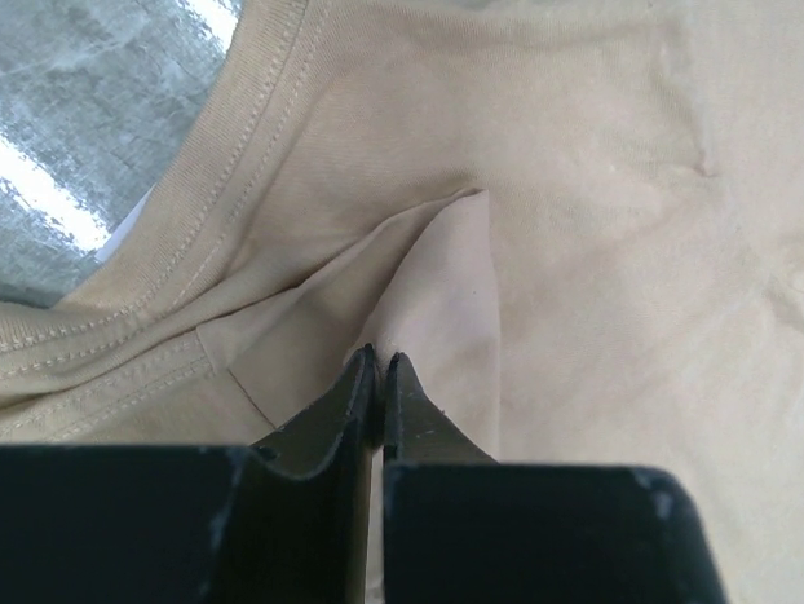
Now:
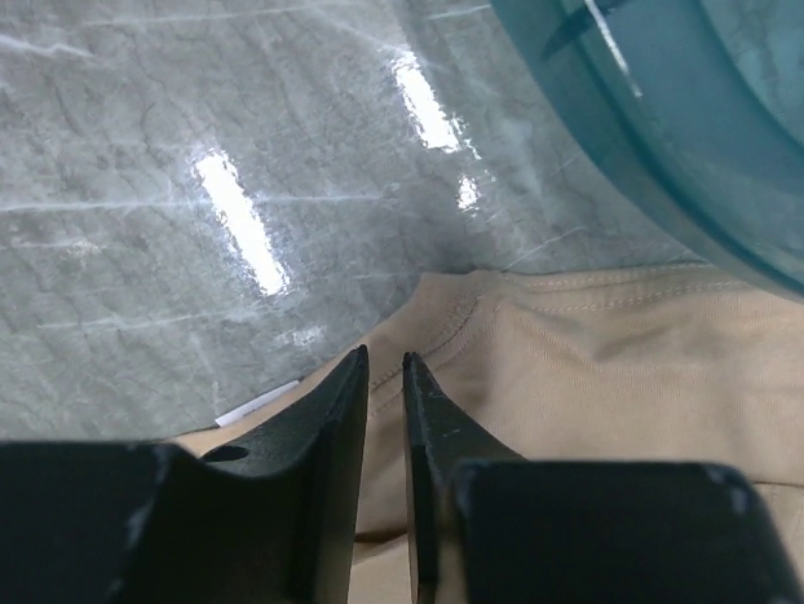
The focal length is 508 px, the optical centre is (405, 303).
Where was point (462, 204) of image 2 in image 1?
out of view
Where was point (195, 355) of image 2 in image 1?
[30, 125]
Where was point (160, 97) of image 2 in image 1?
out of view
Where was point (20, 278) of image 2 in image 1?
out of view
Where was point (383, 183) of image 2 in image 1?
out of view
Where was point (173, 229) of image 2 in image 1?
out of view
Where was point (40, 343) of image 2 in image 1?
out of view
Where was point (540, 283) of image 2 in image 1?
out of view
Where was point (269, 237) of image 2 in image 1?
out of view
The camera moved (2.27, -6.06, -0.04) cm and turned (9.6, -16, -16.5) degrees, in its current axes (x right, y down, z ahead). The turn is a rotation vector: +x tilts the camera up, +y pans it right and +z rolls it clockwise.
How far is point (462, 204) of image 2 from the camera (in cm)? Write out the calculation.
Same point in image 1: out of view, so can't triangulate
Depth by eye ≈ 15.2 cm
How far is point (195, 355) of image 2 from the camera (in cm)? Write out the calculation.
Same point in image 1: (30, 125)
Lens distortion: small
Without the rotation = (30, 125) rotated by (-9.6, 16, 16.5) degrees = (267, 169)
Shift in y = 169 - 355 = -186 px
Pixels from centre = 169 - 303 = -134 px
Depth = (focal length × move down - pixels from centre × move ahead) / shift = (508 × (-6.06) - (-134) × (-0.04)) / (-186) = (-3078.48 - 5.36) / (-186) = -3083.84 / (-186) = 16.6 cm
